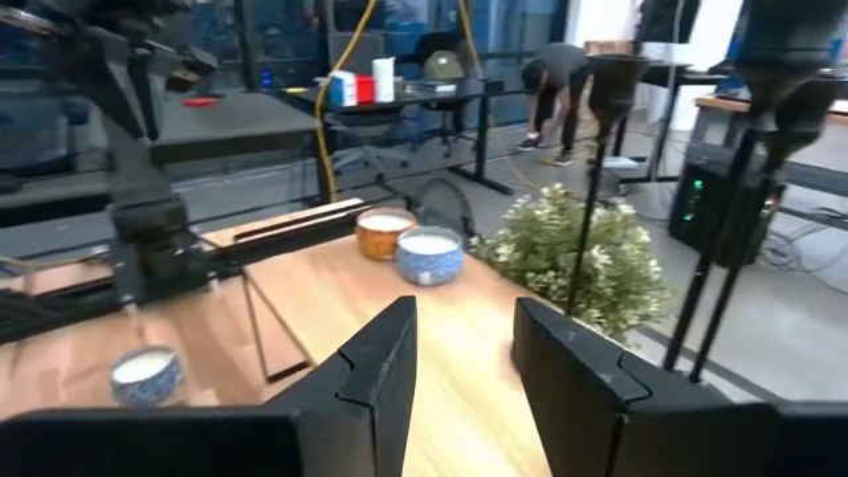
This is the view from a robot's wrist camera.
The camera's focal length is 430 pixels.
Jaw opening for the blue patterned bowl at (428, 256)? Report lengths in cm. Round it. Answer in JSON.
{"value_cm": 6}
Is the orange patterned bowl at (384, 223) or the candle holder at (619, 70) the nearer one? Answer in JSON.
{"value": "candle holder"}
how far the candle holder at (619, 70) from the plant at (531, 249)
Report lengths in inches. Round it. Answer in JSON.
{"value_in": 8}
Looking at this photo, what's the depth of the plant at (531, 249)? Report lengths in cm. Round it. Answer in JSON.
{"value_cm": 40}
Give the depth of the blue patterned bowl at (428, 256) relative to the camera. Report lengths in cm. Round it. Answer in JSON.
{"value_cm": 38}
